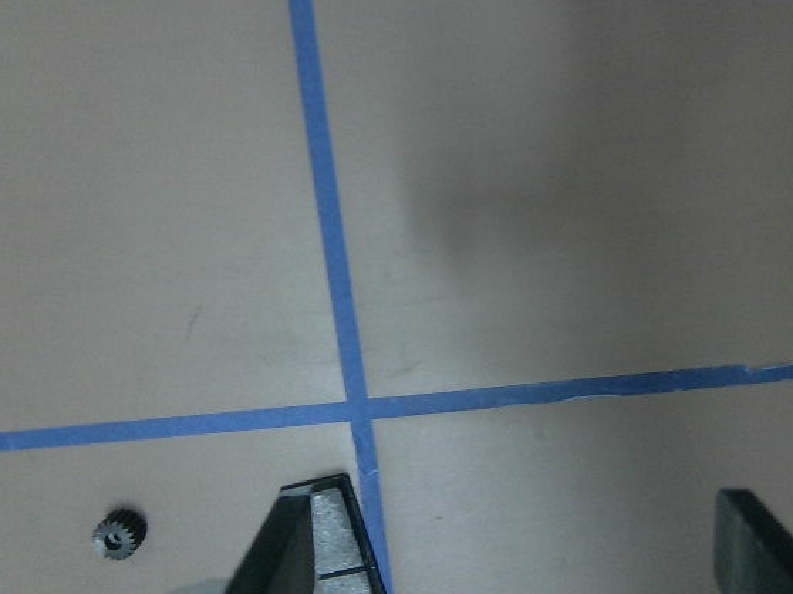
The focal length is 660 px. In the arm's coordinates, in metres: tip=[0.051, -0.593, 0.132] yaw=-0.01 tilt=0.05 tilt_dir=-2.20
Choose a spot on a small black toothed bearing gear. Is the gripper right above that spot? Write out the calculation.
Small black toothed bearing gear: pixel (118, 536)
Where the gripper would land: (497, 350)
Offset right in the image ≈ -0.184 m
Offset up in the image ≈ -0.093 m
Image right, in the arm's axes = (cos(yaw), sin(yaw)) = (cos(-0.01), sin(-0.01)) = (1.000, -0.010)
Image up, in the arm's axes = (-sin(yaw), cos(yaw)) = (0.010, 1.000)
Move = offset right × image right + offset up × image up = -0.184 × (1.000, -0.010) + (-0.093) × (0.010, 1.000) = (-0.185, -0.091) m
New position = tip + move = (0.051, -0.593) + (-0.185, -0.091) = (-0.134, -0.684) m
Distance to move = √((-0.185)² + (-0.091)²) = 0.206 m
Lined up (within 0.02 m)? 0.206 ≥ 0.02, so no
